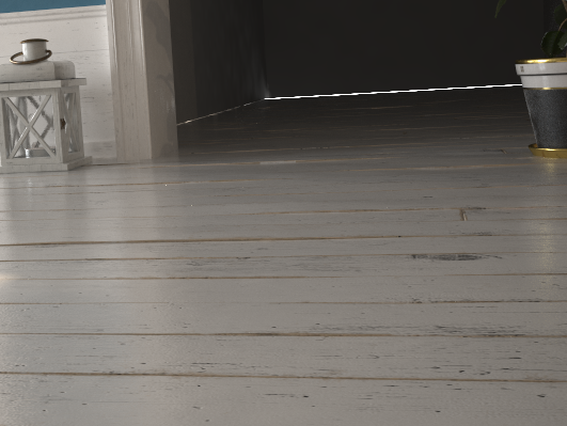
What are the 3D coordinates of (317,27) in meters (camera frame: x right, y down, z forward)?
(0.34, -1.84, 9.36)

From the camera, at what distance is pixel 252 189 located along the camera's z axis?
8.32ft

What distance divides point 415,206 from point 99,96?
6.06 ft

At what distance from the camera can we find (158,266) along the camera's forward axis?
1594mm

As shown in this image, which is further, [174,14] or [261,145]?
[174,14]

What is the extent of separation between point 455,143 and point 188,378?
8.71ft

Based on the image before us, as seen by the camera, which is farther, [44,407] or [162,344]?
[162,344]

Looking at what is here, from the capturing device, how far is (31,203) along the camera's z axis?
2480mm

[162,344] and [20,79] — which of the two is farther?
[20,79]

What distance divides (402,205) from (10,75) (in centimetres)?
177

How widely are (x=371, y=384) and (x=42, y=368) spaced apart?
0.37 metres

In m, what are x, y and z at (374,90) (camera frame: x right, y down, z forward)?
(0.88, -1.21, 9.39)

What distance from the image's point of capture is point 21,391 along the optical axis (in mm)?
987

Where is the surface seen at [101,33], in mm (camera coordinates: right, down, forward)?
(-693, -687, 3544)

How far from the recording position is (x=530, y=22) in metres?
9.11

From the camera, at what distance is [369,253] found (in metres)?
1.63

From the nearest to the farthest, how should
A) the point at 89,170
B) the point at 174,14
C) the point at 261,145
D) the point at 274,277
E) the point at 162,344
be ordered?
the point at 162,344
the point at 274,277
the point at 89,170
the point at 261,145
the point at 174,14

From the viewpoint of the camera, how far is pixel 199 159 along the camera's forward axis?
11.3ft

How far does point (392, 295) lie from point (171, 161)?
217cm

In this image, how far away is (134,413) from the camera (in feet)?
2.99

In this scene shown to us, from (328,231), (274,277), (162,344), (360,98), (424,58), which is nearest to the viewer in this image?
(162,344)

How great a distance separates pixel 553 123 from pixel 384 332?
6.23 ft

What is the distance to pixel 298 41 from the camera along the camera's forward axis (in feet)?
30.9
